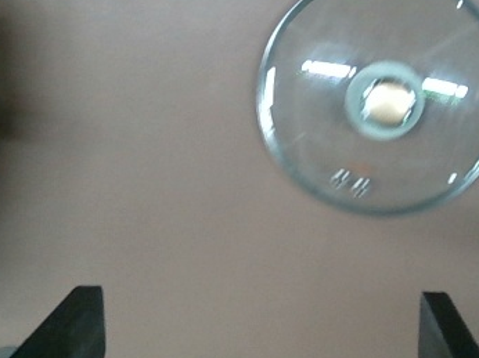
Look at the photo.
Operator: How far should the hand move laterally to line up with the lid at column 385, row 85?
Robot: Maybe 8.8 centimeters right.
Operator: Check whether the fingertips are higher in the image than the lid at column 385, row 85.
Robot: No.
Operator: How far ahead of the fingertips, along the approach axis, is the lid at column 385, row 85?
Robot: Estimated 31.6 centimeters.
